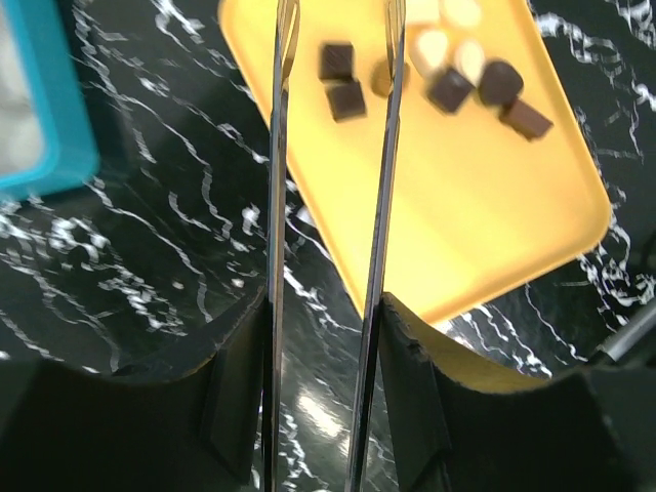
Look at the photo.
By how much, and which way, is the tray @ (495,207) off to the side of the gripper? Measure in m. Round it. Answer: 0.14 meters right.
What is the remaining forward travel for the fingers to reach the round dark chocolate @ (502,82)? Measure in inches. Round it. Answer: 8 inches.
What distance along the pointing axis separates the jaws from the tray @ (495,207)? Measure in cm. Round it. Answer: 16 centimeters.
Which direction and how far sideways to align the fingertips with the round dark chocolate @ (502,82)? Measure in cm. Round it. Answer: 13 centimeters right.
